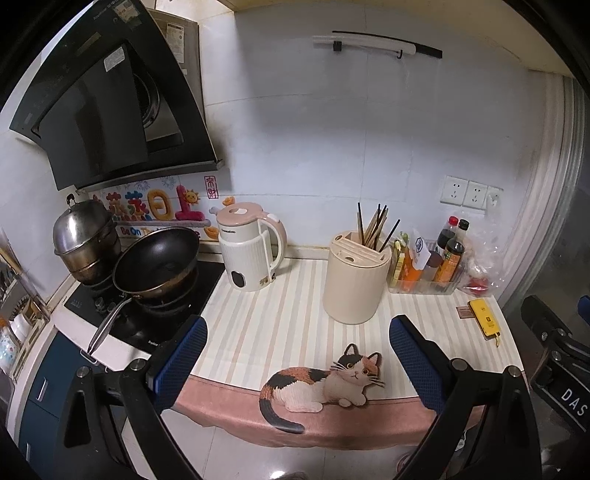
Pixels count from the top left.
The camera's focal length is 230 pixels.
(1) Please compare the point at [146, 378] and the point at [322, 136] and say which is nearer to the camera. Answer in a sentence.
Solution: Between the point at [146, 378] and the point at [322, 136], the lens is nearest to the point at [146, 378].
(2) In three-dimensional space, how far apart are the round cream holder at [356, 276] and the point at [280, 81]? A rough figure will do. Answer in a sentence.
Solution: The estimated distance from the point at [280, 81] to the round cream holder at [356, 276] is 0.51 meters.
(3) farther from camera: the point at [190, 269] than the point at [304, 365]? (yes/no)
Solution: yes
